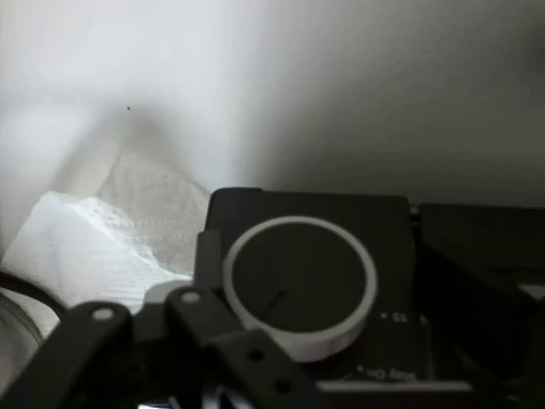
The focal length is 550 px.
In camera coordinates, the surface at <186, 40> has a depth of 18.7 cm.
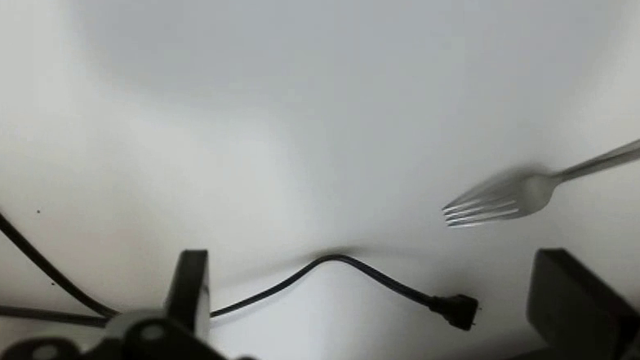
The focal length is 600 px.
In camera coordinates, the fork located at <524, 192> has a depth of 44.6 cm.
